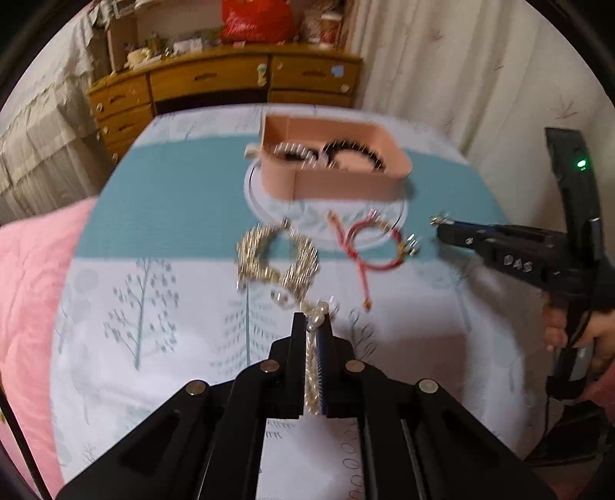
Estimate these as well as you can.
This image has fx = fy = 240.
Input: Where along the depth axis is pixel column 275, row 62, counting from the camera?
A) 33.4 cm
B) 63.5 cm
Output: B
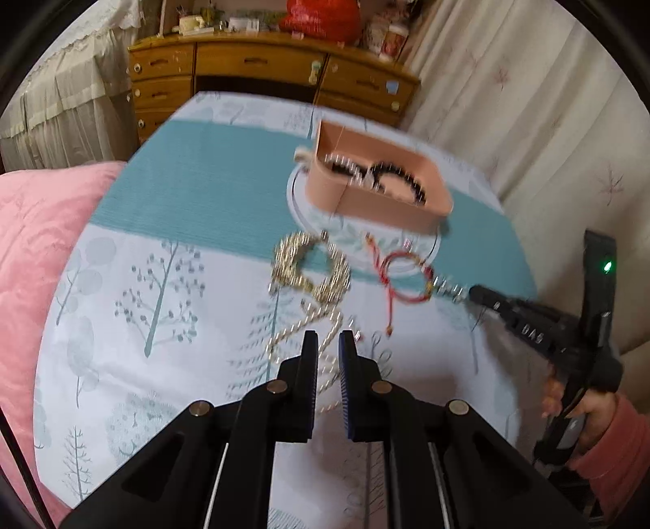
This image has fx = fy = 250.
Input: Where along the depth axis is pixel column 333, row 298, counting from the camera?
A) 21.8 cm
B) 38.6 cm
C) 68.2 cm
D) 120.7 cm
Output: A
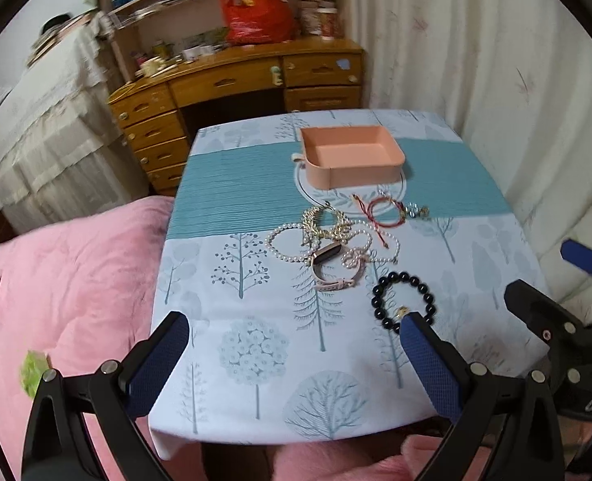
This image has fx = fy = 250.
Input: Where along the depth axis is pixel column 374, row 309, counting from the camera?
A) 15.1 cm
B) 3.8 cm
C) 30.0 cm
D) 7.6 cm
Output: C
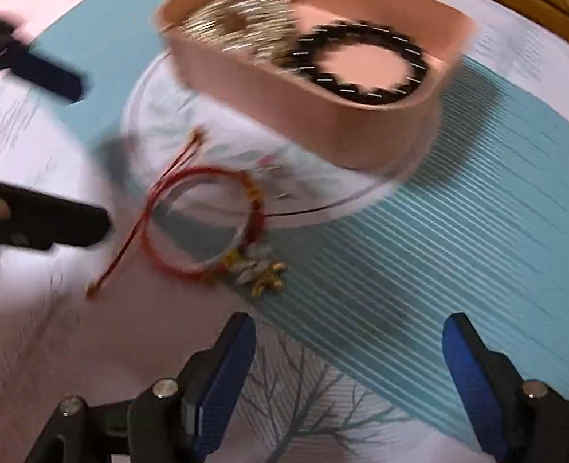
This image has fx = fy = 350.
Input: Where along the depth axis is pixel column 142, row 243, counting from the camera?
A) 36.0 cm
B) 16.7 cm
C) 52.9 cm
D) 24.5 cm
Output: B
